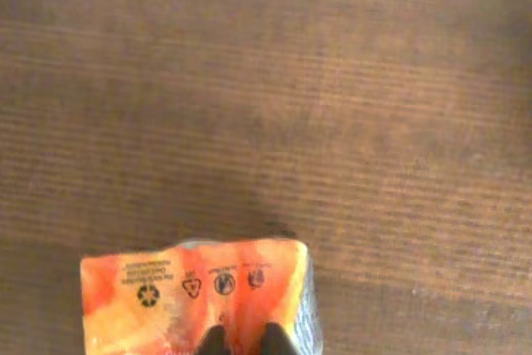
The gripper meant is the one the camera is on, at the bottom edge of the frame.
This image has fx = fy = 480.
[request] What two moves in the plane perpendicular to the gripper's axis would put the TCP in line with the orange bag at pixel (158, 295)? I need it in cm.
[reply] left by 1.7 cm, then up by 1.0 cm
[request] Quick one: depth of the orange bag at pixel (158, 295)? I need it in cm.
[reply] 9.5 cm
